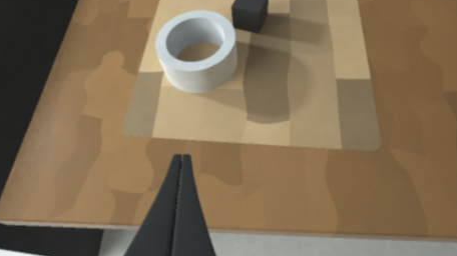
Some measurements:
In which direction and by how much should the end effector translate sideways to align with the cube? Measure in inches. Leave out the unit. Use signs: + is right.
2.9

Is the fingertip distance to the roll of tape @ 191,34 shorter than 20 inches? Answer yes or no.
Yes.

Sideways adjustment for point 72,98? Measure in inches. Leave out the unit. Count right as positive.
-6.9

